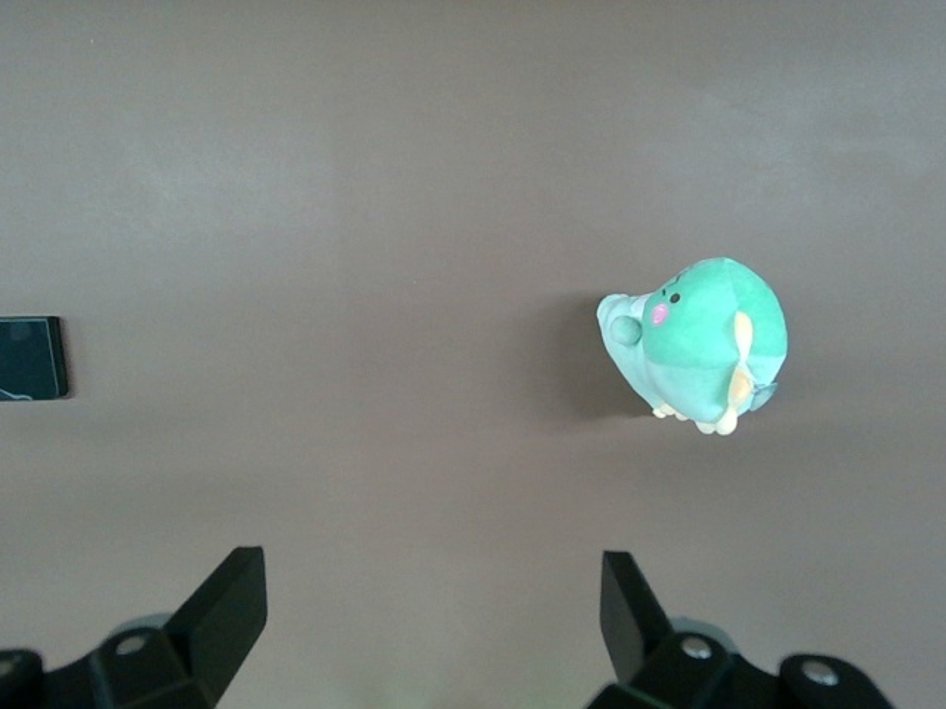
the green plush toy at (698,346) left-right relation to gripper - Right
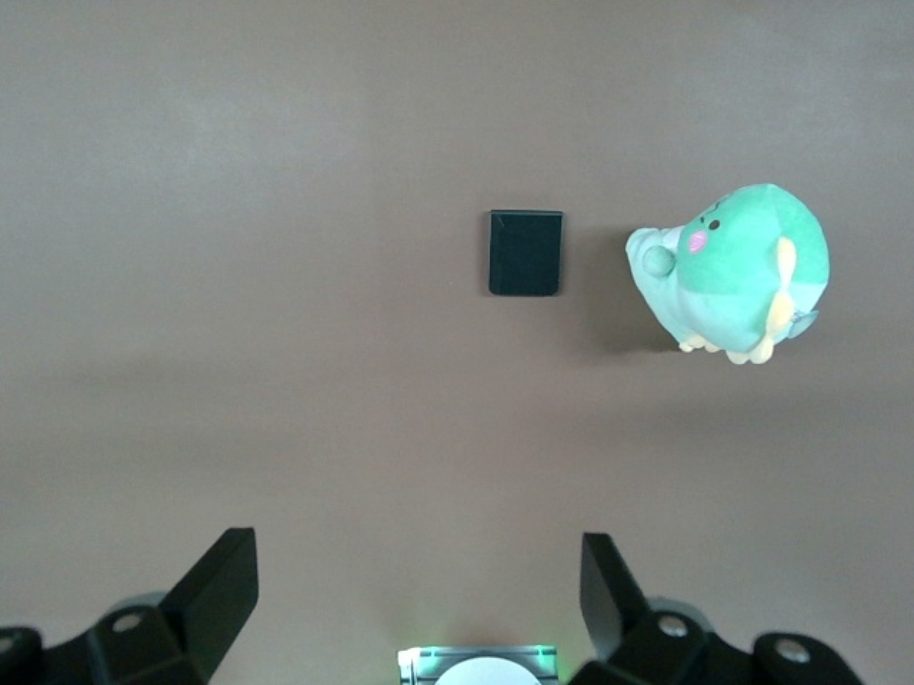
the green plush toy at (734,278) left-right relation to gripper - Right
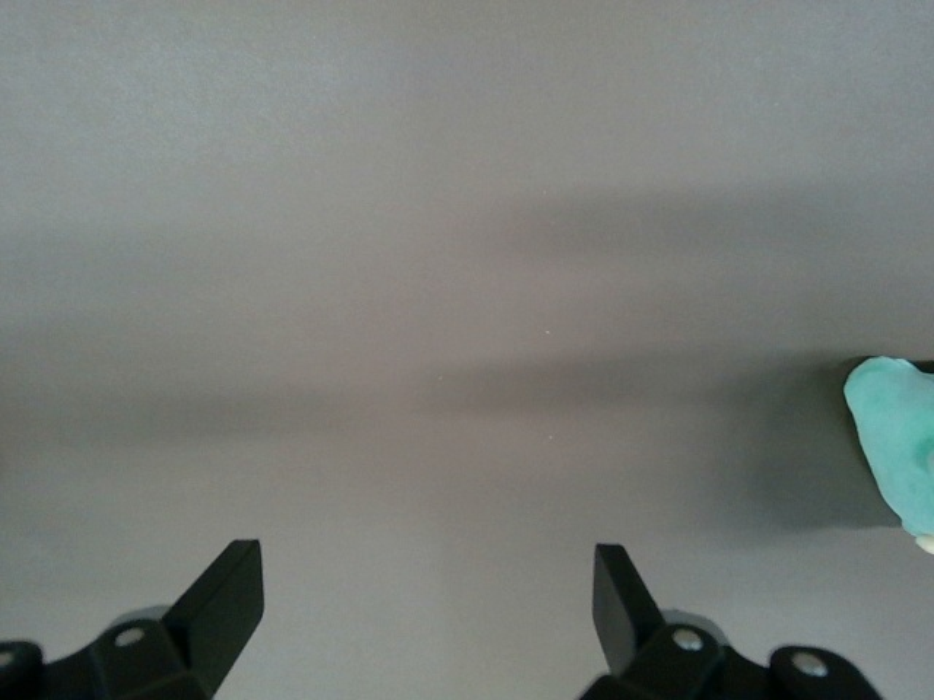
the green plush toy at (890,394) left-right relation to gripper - Right
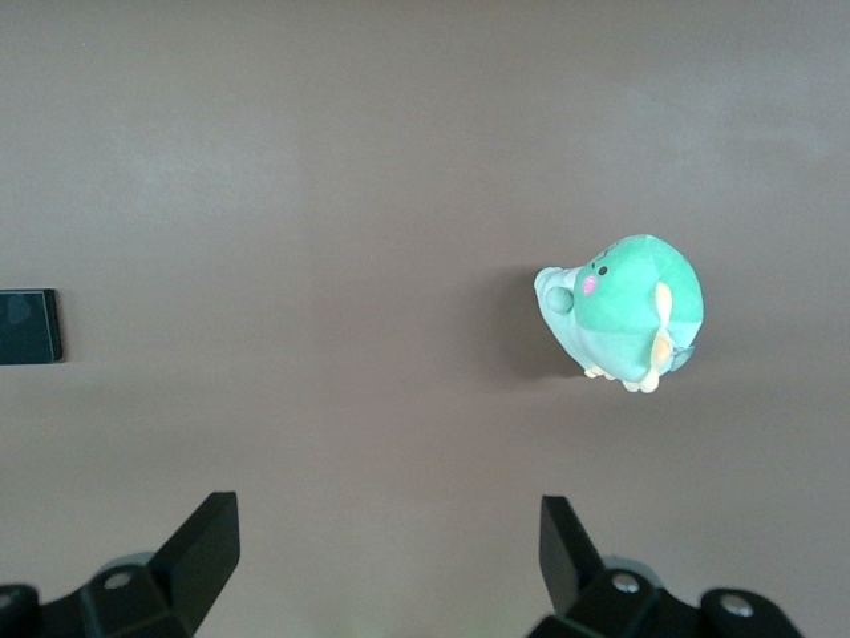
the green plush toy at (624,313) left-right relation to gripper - Right
